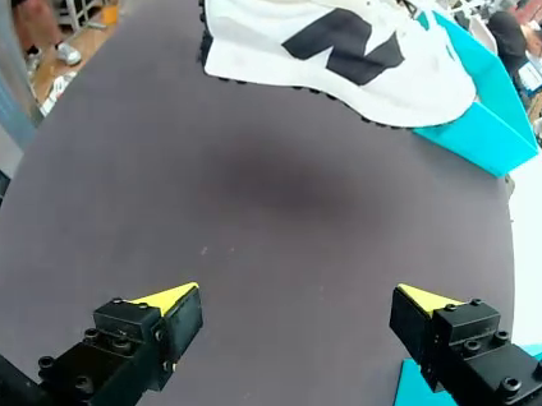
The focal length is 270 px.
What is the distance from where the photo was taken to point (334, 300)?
325 mm

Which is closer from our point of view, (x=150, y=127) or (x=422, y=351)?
(x=422, y=351)

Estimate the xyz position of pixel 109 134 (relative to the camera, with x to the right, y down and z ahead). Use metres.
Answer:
(-0.241, -0.096, 0.337)

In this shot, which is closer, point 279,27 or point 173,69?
point 279,27

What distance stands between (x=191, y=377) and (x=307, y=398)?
0.476 feet

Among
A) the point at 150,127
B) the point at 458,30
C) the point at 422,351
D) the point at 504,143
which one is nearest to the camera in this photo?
the point at 422,351

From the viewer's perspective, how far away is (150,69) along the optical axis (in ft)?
1.277

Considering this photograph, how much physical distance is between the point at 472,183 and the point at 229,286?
518 mm

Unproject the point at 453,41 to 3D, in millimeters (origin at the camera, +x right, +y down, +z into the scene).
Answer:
(501, -455, 525)

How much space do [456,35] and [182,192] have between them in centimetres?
78.3

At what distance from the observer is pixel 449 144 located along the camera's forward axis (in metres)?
0.453

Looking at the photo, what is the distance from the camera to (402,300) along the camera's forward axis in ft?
0.324

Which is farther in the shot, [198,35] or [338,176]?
[198,35]

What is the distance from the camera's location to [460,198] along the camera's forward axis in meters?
0.432

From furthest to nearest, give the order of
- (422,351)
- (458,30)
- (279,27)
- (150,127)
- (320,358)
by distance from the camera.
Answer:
(458,30) > (150,127) > (320,358) > (279,27) > (422,351)

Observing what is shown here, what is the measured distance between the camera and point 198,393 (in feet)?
0.832

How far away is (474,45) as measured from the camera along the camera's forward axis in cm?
50.0

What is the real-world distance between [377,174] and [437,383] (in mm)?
381

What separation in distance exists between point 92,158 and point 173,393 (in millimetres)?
324

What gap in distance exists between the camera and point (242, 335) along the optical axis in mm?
290

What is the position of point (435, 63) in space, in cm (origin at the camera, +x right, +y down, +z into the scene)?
(14.4, -12.5, 18.4)

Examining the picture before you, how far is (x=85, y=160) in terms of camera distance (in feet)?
1.038

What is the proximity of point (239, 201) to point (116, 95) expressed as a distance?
10.69 inches
